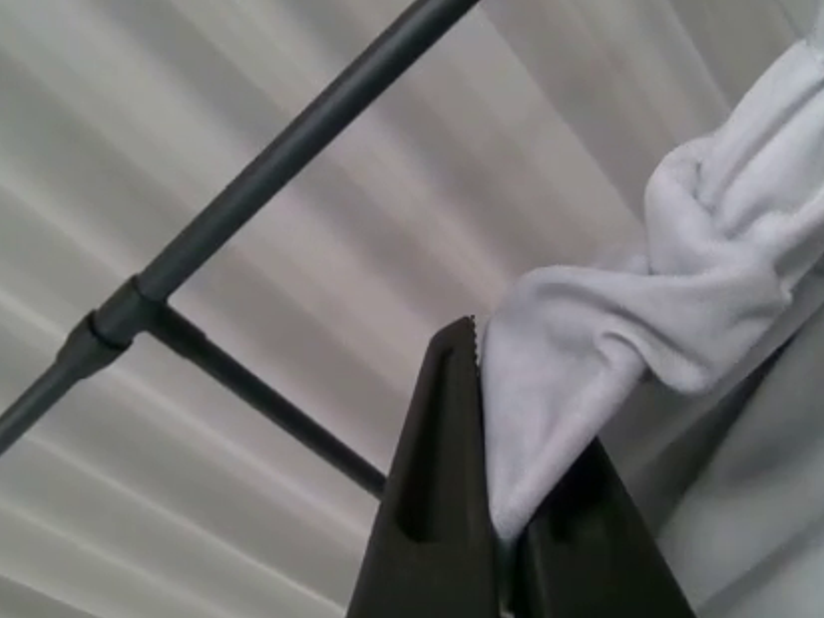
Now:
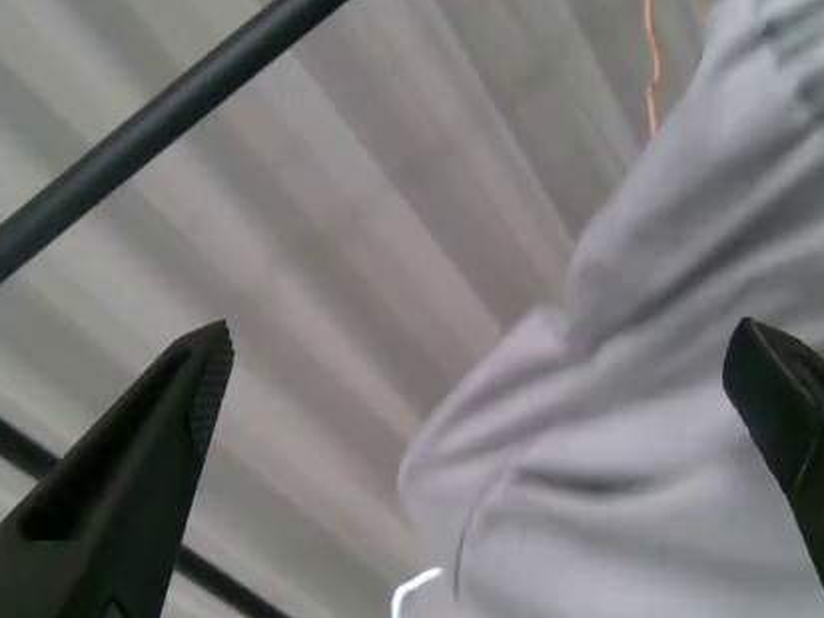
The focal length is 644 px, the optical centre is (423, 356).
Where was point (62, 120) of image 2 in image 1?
[219, 78]
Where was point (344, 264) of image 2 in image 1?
[489, 195]
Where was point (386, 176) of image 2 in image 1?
[530, 100]
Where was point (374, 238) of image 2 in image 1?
[519, 166]
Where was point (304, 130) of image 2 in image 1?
[444, 60]
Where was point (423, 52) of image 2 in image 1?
out of view
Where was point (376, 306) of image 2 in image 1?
[523, 236]
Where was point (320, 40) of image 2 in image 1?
out of view
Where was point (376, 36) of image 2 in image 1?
out of view
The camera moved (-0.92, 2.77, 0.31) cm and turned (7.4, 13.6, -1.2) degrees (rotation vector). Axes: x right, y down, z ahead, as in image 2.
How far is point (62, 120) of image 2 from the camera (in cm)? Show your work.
In image 1: (219, 78)
Lens distortion: small
Corrected for the turn = (219, 78) rotated by (-7.4, -13.6, 1.2) degrees = (55, 142)
Disparity in y = 142 - 120 = 22 px
Pixels from centre = 142 - 356 = -214 px
Depth = (focal length * move down - pixels from centre * move ahead) / disparity = (644 * 2.77 - (-214) * 0.31) / 22 = (1783.88 - (-66.34)) / 22 = 1850.22 / 22 = 84.1 cm
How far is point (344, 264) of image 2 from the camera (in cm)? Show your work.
In image 1: (489, 195)
Lens distortion: small
Corrected for the turn = (489, 195) rotated by (-7.4, -13.6, 1.2) degrees = (338, 281)
Disparity in y = 281 - 264 = 17 px
Pixels from centre = 281 - 356 = -75 px
Depth = (focal length * move down - pixels from centre * move ahead) / disparity = (644 * 2.77 - (-75) * 0.31) / 17 = (1783.88 - (-23.25)) / 17 = 1807.13 / 17 = 106.3 cm
